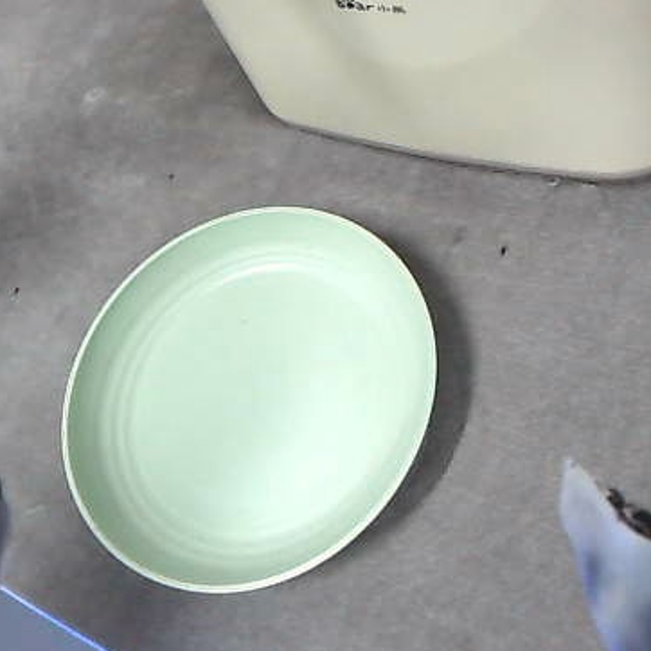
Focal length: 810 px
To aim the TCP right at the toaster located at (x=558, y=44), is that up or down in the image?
up
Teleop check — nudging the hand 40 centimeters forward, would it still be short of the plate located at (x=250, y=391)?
no
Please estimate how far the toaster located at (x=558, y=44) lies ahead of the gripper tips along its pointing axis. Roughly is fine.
21 centimeters
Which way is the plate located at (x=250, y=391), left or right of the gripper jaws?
left
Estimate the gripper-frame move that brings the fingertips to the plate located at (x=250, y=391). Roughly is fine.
left by 2 centimeters, down by 10 centimeters, forward by 26 centimeters
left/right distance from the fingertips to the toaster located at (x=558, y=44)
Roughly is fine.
right by 10 centimeters
